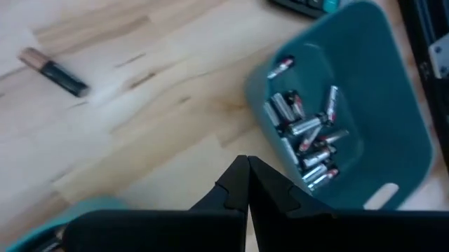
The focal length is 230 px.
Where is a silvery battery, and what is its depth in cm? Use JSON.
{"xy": [284, 109], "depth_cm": 25.3}
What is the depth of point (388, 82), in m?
0.241
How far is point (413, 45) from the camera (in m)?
0.322
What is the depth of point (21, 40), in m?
0.179
